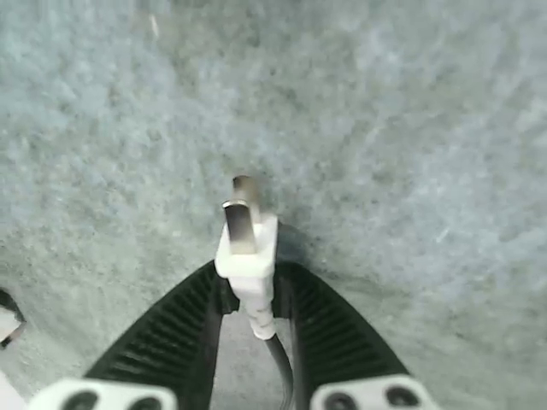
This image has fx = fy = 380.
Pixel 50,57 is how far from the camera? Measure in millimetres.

about 111 millimetres

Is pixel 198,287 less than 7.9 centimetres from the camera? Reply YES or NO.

NO

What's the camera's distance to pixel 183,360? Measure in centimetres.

about 8.5 centimetres

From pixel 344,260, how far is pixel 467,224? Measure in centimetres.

about 3.4 centimetres

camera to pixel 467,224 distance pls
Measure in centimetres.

about 8.8 centimetres

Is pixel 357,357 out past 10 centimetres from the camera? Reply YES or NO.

NO

